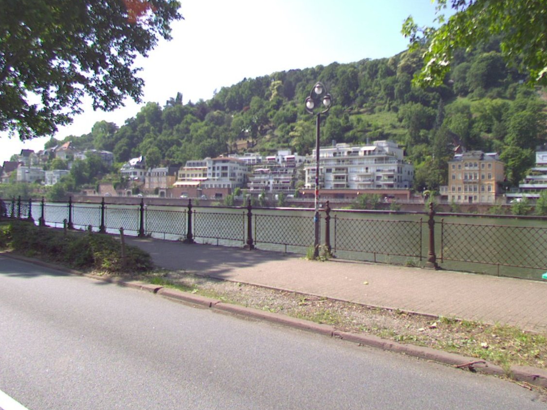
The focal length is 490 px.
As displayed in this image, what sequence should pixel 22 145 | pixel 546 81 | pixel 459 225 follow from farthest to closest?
pixel 22 145 > pixel 459 225 > pixel 546 81

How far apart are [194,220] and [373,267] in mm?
6207

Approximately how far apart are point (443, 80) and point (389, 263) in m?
4.06

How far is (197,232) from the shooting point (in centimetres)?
1449

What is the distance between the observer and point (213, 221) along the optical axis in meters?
13.9

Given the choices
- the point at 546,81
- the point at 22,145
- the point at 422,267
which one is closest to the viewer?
the point at 546,81

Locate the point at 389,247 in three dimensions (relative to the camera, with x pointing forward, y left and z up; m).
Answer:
(10.27, -2.44, -0.85)

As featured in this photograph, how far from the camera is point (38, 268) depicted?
10.6m

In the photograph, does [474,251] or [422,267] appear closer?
[474,251]

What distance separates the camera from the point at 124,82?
24.4 metres

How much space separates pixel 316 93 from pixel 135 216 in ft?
27.4

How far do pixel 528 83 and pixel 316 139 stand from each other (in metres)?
4.43

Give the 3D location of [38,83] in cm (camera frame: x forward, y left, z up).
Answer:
(3064, 1507, 754)

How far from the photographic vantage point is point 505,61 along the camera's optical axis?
8.53m

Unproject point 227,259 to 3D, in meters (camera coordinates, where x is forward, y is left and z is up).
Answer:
(11.17, 1.05, -1.22)

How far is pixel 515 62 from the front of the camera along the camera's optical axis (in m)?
8.64

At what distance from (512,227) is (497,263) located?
0.70 metres

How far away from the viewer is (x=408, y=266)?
1005cm

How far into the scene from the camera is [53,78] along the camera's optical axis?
24.8m

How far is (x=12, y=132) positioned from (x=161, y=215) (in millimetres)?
26320

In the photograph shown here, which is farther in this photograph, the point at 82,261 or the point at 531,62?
the point at 82,261

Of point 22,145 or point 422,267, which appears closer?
point 422,267

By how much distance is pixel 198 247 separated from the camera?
1384 centimetres
